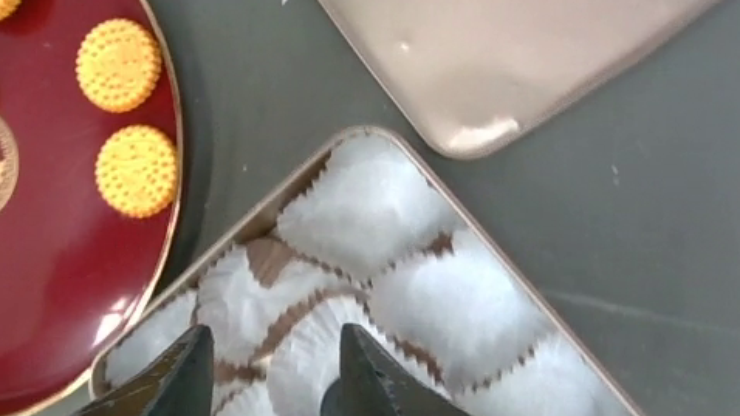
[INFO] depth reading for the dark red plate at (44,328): 14in
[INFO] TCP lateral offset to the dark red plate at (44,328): left by 5in
